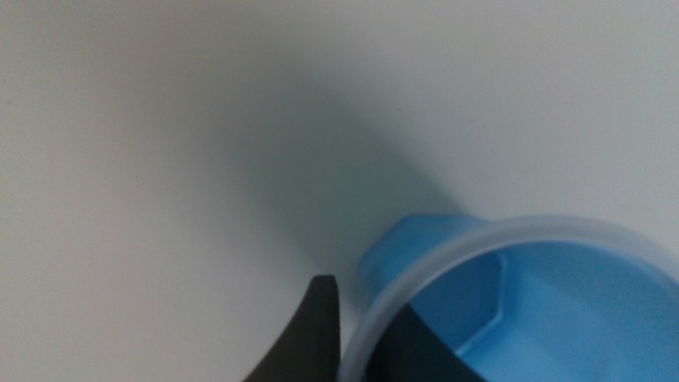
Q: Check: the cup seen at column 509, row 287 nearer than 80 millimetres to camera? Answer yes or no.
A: no
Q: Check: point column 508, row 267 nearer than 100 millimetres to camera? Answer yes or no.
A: no
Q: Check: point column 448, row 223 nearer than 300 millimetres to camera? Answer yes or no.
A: yes
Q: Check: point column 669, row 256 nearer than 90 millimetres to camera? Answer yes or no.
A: no
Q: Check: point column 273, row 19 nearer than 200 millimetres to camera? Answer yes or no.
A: yes
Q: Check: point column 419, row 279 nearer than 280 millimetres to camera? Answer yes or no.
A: yes
